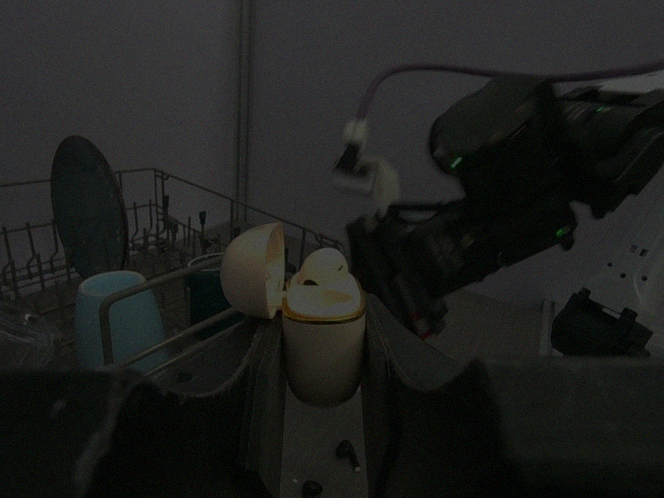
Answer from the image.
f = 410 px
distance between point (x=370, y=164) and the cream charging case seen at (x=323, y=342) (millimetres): 232
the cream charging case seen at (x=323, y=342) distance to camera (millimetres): 104
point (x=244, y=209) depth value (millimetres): 1028
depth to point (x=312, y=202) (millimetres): 932
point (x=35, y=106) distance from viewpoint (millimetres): 588
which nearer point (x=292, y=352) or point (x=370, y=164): point (x=292, y=352)
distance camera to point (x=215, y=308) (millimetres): 473
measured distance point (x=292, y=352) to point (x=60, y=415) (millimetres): 78
